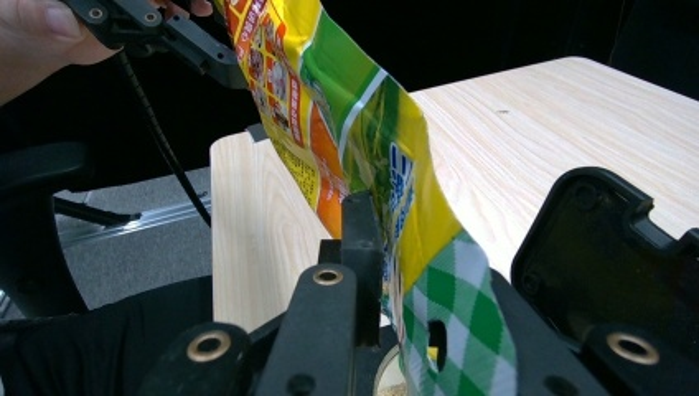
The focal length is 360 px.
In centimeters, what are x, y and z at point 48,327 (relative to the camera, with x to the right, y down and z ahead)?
(-30.6, 13.2, 36.2)

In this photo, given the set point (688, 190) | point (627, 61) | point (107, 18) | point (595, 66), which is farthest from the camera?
point (627, 61)

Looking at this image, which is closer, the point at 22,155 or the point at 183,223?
the point at 22,155

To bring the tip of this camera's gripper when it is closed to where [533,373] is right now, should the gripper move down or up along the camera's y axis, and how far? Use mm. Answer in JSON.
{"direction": "down", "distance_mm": 20}

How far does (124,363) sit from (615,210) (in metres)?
0.39

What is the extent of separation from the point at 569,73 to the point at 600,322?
20.70 inches

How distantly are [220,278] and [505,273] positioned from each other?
235 millimetres

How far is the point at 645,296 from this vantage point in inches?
4.35

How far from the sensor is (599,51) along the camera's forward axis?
128.1 cm

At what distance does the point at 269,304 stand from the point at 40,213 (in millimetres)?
293

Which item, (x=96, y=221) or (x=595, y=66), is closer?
(x=595, y=66)

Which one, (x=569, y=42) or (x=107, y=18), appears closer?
(x=107, y=18)

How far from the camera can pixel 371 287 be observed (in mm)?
86

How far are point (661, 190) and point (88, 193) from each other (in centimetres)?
169.6

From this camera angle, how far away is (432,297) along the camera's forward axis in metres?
0.08

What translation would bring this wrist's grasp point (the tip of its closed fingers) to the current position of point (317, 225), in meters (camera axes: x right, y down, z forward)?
(-0.039, 0.020, 0.232)

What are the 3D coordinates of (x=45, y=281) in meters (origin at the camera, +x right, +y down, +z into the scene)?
(-0.362, 0.100, 0.424)

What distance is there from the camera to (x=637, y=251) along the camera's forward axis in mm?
112

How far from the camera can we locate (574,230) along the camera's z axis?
134 millimetres

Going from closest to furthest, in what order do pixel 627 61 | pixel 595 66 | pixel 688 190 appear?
1. pixel 688 190
2. pixel 595 66
3. pixel 627 61

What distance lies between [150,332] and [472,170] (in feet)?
1.20

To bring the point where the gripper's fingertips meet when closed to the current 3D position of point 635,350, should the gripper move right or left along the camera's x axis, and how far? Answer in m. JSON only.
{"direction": "right", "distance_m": 0.038}

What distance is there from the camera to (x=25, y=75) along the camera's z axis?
24.6cm

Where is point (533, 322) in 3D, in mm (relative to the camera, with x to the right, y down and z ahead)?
(33, 22, 64)

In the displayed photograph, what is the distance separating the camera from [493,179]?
1.209ft

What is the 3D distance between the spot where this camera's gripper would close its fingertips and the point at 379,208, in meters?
0.003

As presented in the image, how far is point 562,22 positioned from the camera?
1245 mm
